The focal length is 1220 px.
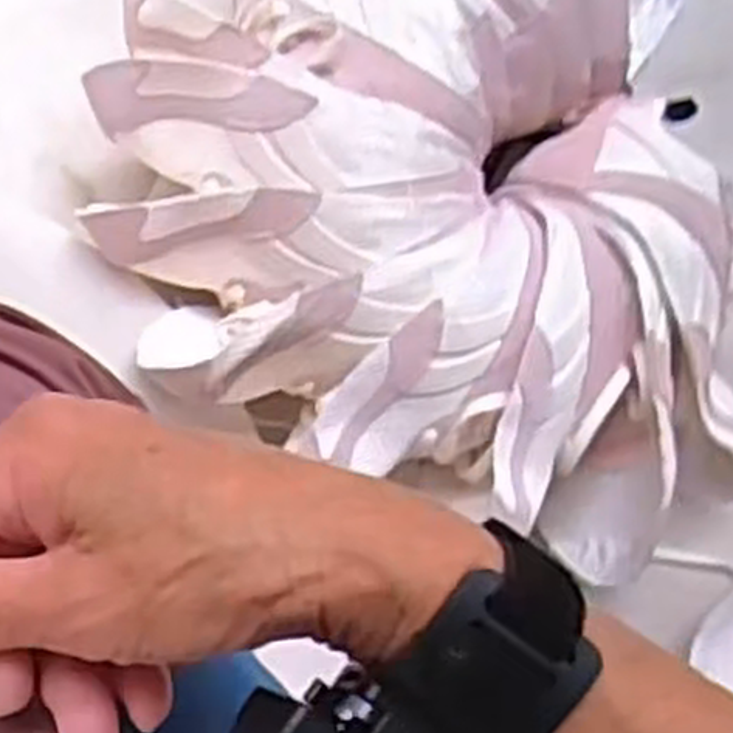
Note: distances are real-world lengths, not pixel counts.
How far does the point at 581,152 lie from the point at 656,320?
111 millimetres

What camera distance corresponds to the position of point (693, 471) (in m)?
0.795

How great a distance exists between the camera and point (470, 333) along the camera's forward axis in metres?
0.684

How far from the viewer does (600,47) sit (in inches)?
30.93

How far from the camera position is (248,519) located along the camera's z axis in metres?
0.265

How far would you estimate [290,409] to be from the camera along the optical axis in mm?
739

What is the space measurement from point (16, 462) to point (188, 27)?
0.501 m

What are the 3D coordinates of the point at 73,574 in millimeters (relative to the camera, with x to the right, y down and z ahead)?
(-65, 46, 267)

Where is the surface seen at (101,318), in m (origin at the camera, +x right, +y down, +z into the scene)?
(-0.151, -0.028, 0.700)

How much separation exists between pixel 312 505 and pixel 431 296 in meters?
0.415

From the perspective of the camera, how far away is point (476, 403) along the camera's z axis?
69.4 centimetres

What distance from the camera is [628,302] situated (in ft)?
2.395

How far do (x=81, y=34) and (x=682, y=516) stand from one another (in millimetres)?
535

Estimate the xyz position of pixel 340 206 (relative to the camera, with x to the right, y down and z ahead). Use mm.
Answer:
(-16, -83, 684)

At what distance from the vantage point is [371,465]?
686 mm

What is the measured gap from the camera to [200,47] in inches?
28.28

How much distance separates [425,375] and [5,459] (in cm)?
41.9
